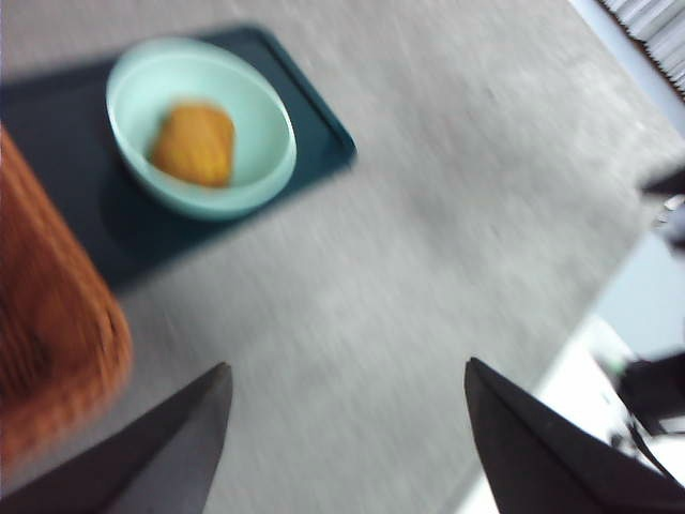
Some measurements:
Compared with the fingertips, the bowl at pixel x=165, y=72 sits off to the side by 13.3 cm left.
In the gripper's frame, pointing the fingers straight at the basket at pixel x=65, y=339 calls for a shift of 15.1 cm left and 6.0 cm down.
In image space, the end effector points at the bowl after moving up.
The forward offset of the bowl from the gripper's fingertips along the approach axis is 26.8 cm.
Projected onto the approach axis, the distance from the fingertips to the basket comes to 12.1 cm.
